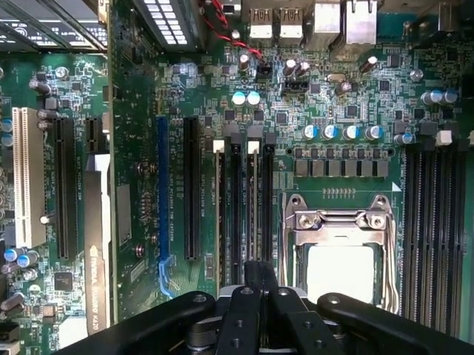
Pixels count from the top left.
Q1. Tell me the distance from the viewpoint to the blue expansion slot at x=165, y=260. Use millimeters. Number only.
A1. 186

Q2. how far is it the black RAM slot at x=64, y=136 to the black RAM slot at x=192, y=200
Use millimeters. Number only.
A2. 90

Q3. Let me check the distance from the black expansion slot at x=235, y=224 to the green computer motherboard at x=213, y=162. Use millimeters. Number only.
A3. 43

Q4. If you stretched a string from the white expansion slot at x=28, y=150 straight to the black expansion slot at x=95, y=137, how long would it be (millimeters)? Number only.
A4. 39

